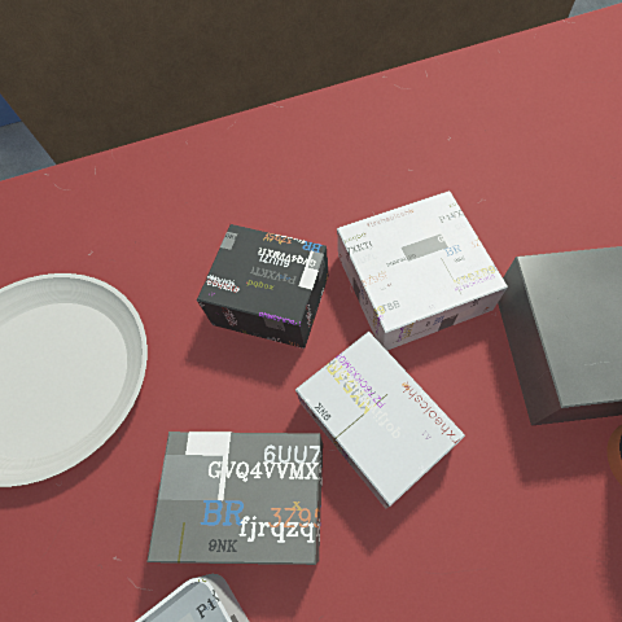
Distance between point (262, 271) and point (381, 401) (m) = 0.107 metres
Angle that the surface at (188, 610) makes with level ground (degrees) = 0°
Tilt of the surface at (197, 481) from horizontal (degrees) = 0°
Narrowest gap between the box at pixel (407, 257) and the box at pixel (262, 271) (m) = 0.012 metres
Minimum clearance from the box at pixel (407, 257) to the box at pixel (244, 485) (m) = 0.069 metres
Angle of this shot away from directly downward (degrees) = 25°
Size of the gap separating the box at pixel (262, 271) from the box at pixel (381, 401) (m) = 0.026 metres
